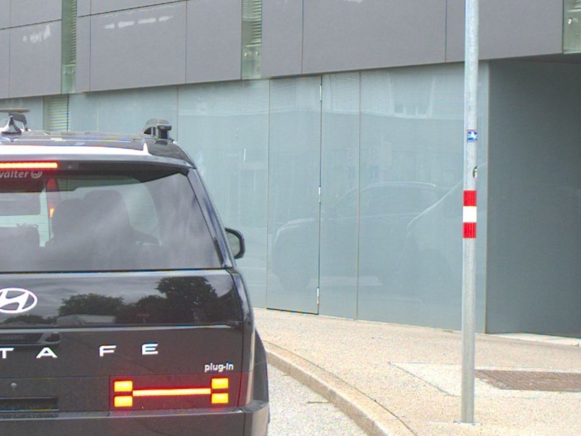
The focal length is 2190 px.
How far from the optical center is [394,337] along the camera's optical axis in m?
20.5

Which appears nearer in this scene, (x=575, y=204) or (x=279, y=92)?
(x=575, y=204)

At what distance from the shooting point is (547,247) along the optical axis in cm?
2256

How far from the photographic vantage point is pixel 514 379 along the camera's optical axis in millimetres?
15862

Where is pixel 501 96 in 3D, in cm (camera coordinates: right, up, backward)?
(216, 123, -2253)

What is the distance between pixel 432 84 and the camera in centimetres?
2362

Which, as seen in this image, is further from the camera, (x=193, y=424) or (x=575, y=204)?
(x=575, y=204)

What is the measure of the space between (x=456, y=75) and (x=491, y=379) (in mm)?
7683

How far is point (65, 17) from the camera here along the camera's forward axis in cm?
3184

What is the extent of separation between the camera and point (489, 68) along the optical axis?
74.1 ft

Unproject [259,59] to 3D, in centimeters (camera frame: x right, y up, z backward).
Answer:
(-38, 192, -2664)

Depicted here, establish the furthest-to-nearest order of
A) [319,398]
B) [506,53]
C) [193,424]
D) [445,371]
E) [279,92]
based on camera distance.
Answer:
[279,92], [506,53], [445,371], [319,398], [193,424]

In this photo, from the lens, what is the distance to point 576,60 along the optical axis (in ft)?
72.7

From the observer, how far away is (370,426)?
13409 millimetres

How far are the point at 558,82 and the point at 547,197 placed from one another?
1186mm

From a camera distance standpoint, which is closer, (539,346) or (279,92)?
(539,346)

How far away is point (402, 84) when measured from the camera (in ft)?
78.5

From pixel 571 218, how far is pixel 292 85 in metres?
4.78

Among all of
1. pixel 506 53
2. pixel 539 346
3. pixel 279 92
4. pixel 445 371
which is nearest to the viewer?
pixel 445 371

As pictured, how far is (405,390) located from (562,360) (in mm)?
4023

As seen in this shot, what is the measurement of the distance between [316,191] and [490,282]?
142 inches

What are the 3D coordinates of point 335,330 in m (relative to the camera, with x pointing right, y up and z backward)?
(0.44, -1.08, -21.19)

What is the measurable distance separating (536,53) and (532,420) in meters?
8.91
